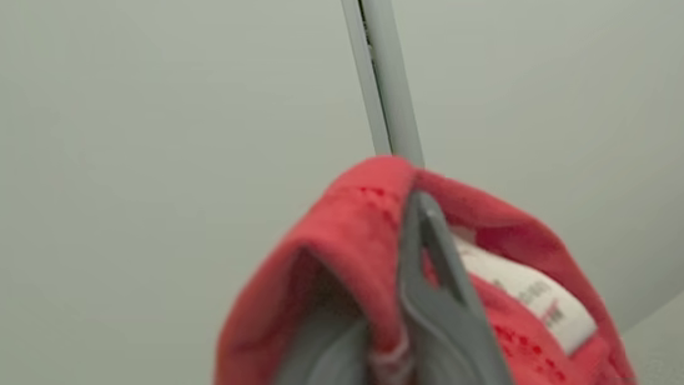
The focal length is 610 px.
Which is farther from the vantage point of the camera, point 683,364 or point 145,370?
point 145,370

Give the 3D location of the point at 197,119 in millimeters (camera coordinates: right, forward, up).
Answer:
(-155, 682, 81)

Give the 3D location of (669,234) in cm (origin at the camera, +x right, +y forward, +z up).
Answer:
(67.9, 120.4, -8.7)

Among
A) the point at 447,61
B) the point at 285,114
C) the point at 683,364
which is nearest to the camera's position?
the point at 683,364

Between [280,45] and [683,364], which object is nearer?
[683,364]

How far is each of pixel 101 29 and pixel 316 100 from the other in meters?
0.251

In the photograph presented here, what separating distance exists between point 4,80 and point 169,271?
0.241 m

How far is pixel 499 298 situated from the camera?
9.3 centimetres

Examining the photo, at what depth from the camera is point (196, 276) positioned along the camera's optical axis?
0.686 metres

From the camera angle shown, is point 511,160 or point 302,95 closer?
point 302,95

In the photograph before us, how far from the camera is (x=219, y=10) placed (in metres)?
0.691

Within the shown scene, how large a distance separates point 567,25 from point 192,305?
75.3 cm

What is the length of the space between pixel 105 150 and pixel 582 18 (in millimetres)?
810

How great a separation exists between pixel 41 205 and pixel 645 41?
3.500 feet

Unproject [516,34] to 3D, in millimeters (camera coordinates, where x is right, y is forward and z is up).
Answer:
(277, 938, 252)

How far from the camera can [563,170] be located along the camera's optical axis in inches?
39.82

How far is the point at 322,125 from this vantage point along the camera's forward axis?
76.6 centimetres

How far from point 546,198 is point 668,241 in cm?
40.2

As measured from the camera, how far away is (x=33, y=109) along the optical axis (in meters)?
0.598

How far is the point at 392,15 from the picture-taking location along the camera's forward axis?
0.814m

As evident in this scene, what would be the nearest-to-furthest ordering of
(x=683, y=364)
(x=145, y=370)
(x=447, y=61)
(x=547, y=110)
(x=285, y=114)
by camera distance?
(x=683, y=364)
(x=145, y=370)
(x=285, y=114)
(x=447, y=61)
(x=547, y=110)

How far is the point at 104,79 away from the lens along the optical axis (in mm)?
630

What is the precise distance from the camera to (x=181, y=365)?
2.231ft
